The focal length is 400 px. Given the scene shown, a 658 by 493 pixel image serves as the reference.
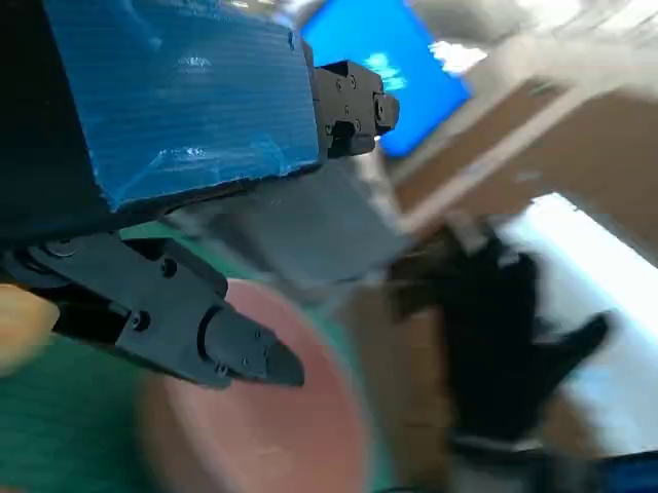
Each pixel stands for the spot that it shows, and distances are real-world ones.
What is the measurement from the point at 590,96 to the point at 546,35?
1190 mm

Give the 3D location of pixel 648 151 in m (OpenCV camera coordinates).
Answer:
(2.110, -0.643, 2.628)

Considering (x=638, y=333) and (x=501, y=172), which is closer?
(x=638, y=333)

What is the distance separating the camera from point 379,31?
48.46 inches

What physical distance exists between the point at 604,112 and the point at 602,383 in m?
2.22

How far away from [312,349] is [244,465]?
0.389 ft

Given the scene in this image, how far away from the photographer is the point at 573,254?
258.4 centimetres

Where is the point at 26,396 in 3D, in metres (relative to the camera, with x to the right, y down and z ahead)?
(-0.192, 0.094, 0.254)

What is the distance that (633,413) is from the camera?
1873mm

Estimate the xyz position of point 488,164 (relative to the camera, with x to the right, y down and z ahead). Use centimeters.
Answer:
(147.2, -77.1, 367.2)

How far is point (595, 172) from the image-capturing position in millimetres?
2814

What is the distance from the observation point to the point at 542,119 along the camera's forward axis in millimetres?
3530

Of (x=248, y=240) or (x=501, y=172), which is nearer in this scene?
(x=248, y=240)

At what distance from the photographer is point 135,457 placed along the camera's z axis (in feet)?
0.93

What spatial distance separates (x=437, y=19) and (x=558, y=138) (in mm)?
2035

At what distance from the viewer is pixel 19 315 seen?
0.757ft

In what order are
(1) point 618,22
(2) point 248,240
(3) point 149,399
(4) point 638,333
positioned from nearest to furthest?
(3) point 149,399 → (2) point 248,240 → (4) point 638,333 → (1) point 618,22

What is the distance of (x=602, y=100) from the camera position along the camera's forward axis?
322.5cm

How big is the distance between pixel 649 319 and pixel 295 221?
2038mm

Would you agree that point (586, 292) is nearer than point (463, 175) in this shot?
Yes

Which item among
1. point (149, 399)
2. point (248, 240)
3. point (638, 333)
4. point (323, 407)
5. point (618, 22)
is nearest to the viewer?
point (149, 399)

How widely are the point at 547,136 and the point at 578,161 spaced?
1.633 feet

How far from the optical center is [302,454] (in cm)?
36.3
